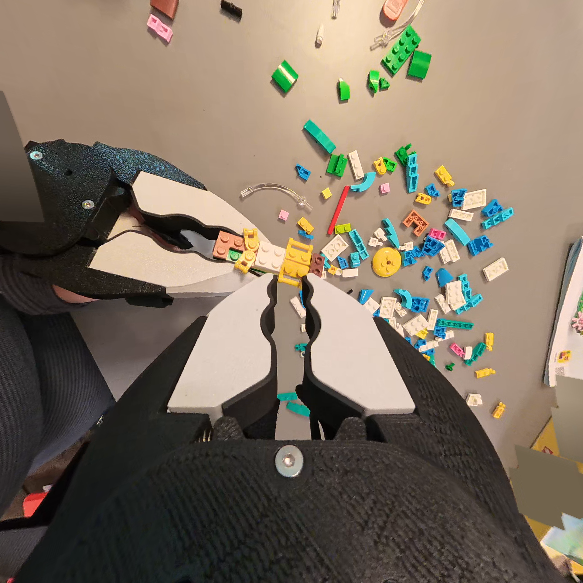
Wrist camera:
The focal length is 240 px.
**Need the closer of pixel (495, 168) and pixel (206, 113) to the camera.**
Pixel (206, 113)

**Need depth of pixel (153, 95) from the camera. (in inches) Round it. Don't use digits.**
Eight inches

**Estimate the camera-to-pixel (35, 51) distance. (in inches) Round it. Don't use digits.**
Seven inches

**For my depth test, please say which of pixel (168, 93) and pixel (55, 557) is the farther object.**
Pixel (168, 93)

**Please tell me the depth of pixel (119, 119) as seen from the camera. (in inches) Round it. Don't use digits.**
Eight inches

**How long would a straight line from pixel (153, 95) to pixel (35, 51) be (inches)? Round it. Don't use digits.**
Three inches

